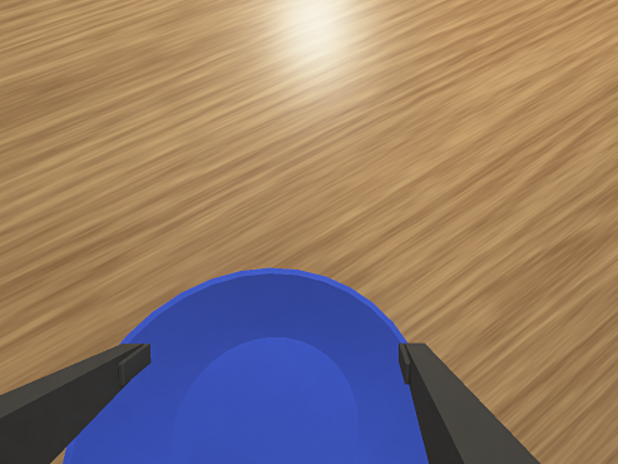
* **lateral correction for the plate seen at <257, 409>:** left
* **point <479, 103> sideways distance from gripper:** 125 mm right
* **shift to point the jaws at point <237, 428>:** 33 mm left; 67 mm down
